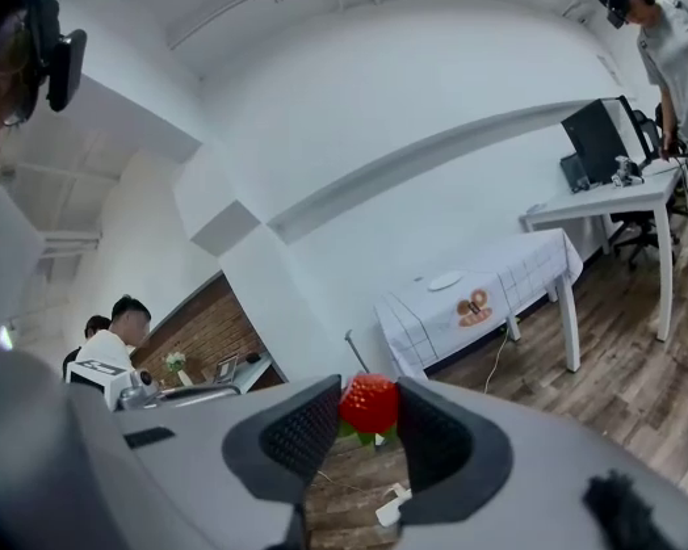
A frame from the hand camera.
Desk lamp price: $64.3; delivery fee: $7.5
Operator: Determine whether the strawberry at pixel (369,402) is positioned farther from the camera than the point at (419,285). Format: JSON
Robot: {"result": false}
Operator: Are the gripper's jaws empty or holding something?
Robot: Holding something
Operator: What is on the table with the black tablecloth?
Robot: The tablecloth is white, not black, and there is a white plate on it.
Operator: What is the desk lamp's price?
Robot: $64.3
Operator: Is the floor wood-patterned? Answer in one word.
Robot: Yes
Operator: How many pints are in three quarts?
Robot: There are six pints in three quarts.
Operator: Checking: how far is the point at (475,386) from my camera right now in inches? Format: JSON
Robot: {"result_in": 36.3}
